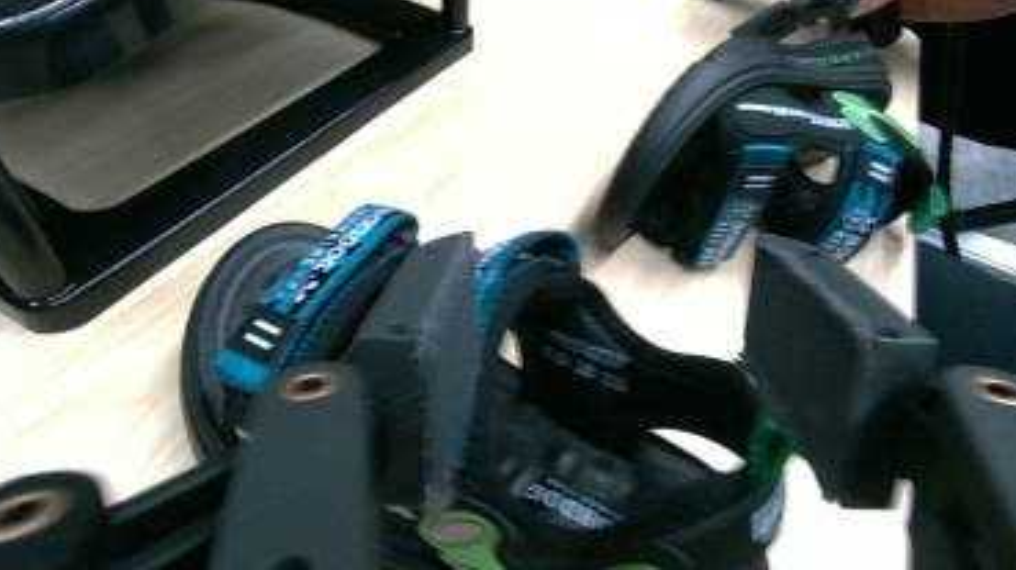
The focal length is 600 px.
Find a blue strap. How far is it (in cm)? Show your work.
Location: (370, 243)
Edge pixels: (228, 384), (398, 209)
Apparent size = sqrt((398 - 228)^2 + (384 - 209)^2) = 244 px
Actual size: about 6.3 cm
Depth = focal length * actual size / apparent size = 600 * 6.3 / 244 = 15.5 cm
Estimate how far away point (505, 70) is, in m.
0.366
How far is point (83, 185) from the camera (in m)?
0.255
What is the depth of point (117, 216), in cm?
23.1
